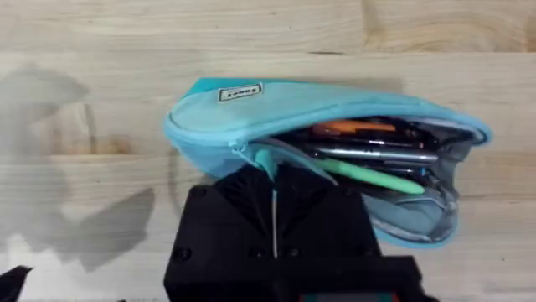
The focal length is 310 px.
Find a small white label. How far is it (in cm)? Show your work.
Location: (239, 91)
Endpoints: (219, 95), (262, 89)
Apparent size = √((262 − 219)² + (95 − 89)²) = 43 px
Real size ≈ 3.3 cm
Distance = focal length × real size / apparent size = 310 × 3.3 / 43 = 23.8 cm
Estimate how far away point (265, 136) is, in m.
0.202
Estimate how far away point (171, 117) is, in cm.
22.0
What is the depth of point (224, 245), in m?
0.117
